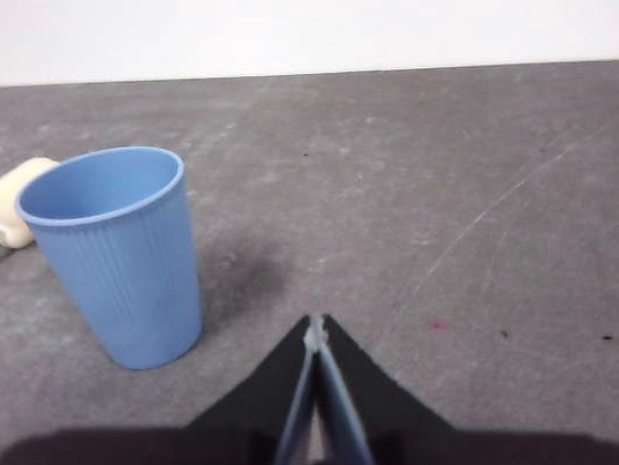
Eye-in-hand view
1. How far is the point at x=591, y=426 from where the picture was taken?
0.235 m
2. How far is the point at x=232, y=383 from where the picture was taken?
0.282 m
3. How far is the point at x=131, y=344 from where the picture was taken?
0.284 m
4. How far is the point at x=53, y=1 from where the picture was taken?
0.774 m
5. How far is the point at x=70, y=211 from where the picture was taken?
0.291 m
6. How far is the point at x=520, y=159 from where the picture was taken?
0.452 m
